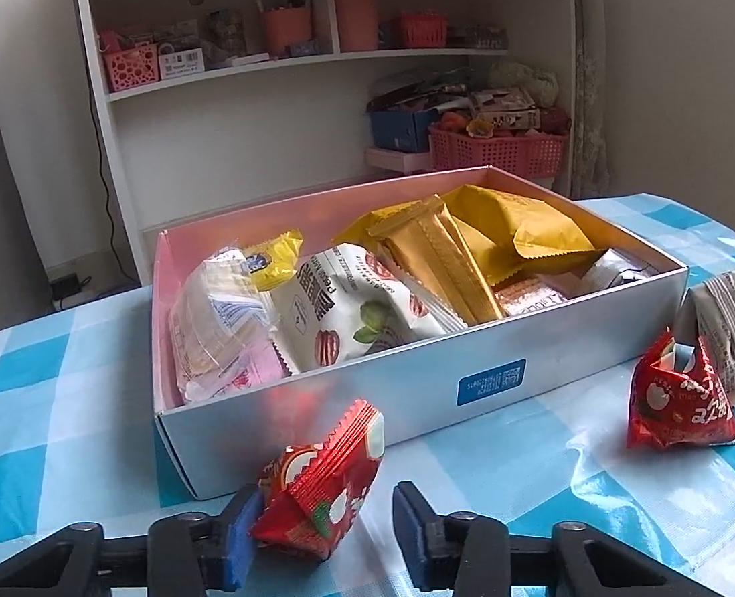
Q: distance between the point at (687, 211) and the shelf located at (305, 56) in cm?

81 cm

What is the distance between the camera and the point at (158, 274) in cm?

25 cm

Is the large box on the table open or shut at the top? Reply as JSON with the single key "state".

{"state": "open"}

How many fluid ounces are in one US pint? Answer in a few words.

16 fluid ounces

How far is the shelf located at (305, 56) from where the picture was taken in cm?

96 cm

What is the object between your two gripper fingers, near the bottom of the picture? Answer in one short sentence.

It is a small red snack packet.

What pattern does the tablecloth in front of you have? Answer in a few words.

Blue and white checks

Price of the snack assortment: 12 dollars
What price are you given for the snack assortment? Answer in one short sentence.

The snack assortment costs 12 dollars.

